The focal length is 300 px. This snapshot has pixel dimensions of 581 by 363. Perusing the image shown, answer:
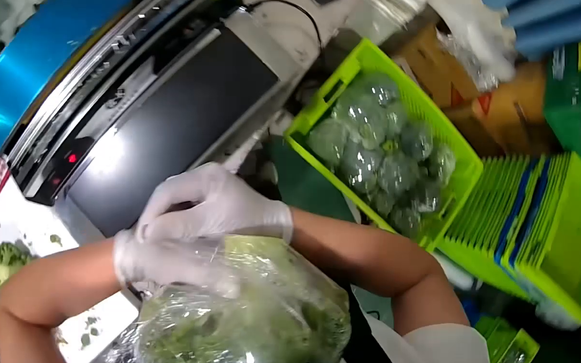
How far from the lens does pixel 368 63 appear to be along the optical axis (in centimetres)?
82.5

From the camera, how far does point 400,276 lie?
0.289 m

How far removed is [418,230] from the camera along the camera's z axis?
88.4 centimetres

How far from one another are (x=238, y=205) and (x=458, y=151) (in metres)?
0.911

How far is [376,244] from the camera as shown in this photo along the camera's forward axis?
291 millimetres

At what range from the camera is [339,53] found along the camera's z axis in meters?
1.246

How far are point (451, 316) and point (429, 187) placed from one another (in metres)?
0.695

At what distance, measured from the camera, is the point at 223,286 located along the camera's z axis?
18.3 cm

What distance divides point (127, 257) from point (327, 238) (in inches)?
7.19

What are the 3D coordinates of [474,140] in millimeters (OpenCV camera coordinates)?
(831, -174, 1137)

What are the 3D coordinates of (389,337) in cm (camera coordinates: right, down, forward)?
(8.7, 13.5, 22.0)

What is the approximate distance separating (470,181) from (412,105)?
0.334 meters

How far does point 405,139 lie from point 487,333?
3.487 feet

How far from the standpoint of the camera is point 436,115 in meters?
0.900

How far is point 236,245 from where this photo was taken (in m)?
0.206

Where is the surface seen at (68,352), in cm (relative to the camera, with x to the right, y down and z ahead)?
(-51.1, 41.6, 46.1)

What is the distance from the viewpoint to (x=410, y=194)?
87.8cm
